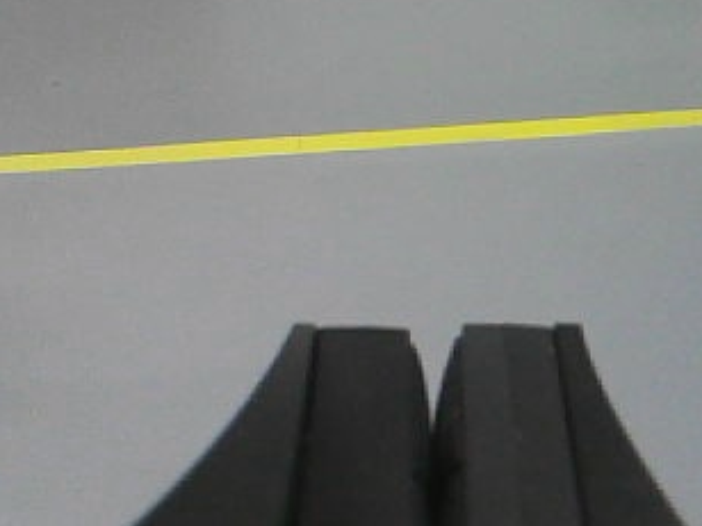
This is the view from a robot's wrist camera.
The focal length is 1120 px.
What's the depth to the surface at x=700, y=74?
193.1 cm.
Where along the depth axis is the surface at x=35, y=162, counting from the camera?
187.3 cm.
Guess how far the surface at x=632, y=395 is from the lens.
133.8 cm.
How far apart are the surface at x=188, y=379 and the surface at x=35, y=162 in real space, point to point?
61.7 cm.
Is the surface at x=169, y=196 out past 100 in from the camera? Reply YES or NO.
NO.
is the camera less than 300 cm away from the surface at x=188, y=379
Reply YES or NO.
YES.
